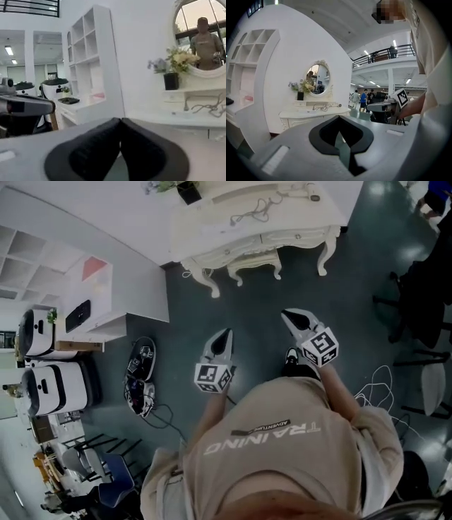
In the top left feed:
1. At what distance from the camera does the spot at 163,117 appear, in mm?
659 mm from the camera.
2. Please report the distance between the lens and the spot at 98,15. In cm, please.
Roughly 123.5 cm.
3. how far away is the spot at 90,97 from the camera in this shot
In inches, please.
Around 53.4 in.
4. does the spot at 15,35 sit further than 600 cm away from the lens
Nope.
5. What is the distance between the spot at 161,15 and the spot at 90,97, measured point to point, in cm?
Around 112.1 cm.
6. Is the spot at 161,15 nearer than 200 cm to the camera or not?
Yep.
